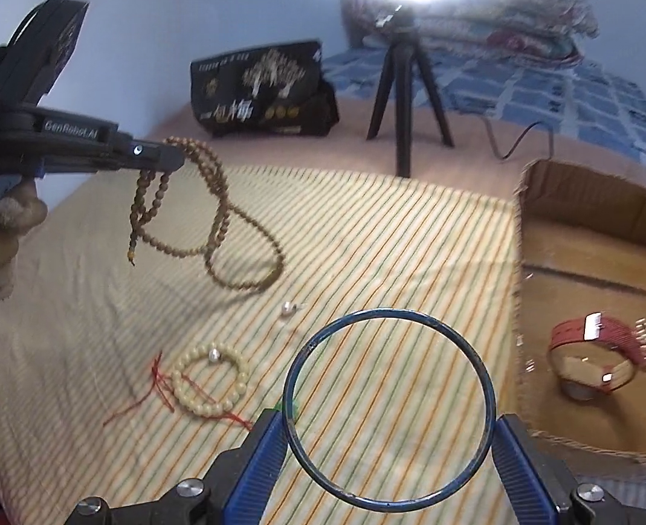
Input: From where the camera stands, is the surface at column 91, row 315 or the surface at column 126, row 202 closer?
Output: The surface at column 91, row 315 is in front.
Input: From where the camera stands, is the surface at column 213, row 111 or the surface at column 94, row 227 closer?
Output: The surface at column 94, row 227 is in front.
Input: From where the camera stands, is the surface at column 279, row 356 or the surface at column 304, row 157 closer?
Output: The surface at column 279, row 356 is in front.
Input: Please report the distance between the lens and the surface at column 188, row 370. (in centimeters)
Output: It's 25.6cm away.
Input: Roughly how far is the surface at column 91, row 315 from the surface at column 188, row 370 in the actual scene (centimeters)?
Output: Straight line: 15.2cm.
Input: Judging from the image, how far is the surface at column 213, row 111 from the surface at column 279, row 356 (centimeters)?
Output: Estimated: 44.9cm.
